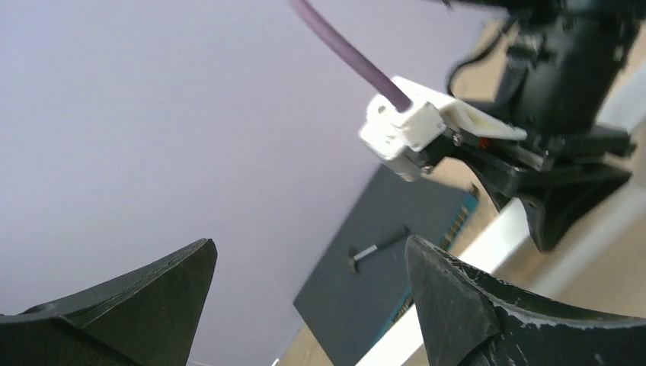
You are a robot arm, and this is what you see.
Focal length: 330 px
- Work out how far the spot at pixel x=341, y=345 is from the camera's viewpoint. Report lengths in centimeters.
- 67.3 cm
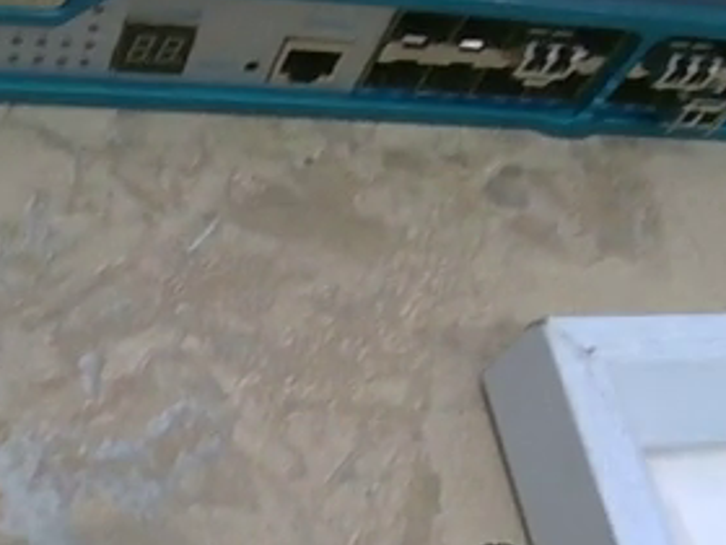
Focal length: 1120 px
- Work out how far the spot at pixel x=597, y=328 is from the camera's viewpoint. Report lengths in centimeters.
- 22.5 cm
